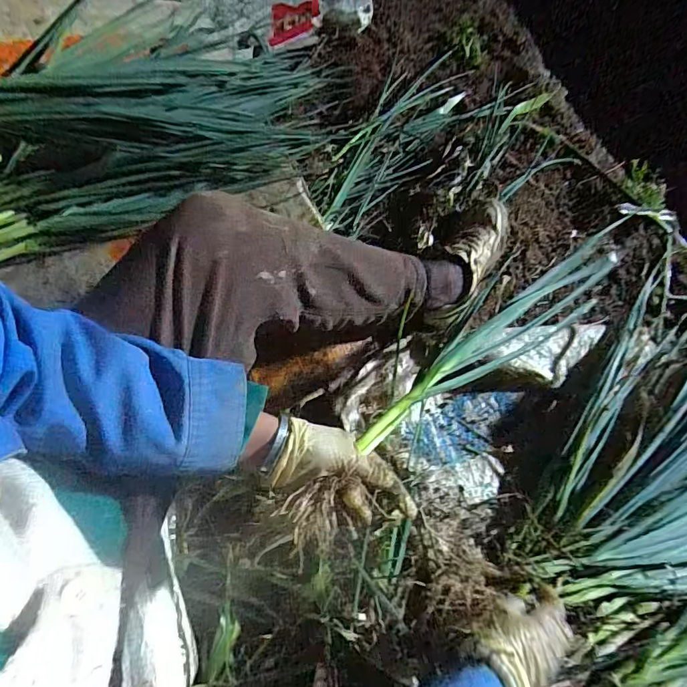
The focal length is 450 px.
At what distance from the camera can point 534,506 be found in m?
0.63

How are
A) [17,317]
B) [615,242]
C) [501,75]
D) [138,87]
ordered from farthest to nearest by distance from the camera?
[501,75] → [615,242] → [138,87] → [17,317]

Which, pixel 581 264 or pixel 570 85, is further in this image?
pixel 570 85

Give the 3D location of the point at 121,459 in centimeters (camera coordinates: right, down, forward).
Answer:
(-17.7, 9.3, 35.7)

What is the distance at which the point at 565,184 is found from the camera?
929 mm

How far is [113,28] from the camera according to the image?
0.84 meters

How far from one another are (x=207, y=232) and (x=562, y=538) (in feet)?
1.93

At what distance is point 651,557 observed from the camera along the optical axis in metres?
0.59

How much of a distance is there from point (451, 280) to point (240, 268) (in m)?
0.37

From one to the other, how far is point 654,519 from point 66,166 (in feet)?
3.41

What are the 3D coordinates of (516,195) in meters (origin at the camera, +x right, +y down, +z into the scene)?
(0.335, -0.287, 0.865)

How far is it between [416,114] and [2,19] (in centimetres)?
75.2

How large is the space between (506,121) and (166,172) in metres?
0.69

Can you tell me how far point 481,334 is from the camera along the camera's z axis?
54.7 centimetres

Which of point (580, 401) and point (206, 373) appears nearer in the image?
point (206, 373)

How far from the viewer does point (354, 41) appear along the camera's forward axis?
3.237 ft

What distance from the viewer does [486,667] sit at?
0.40 m

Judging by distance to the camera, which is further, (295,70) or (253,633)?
(295,70)

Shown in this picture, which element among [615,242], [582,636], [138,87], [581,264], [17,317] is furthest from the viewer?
[615,242]

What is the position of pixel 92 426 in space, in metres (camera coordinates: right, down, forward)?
(-0.193, 0.064, 0.343)

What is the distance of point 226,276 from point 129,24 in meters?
0.75

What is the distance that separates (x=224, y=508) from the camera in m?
0.70

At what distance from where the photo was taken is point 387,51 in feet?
3.30
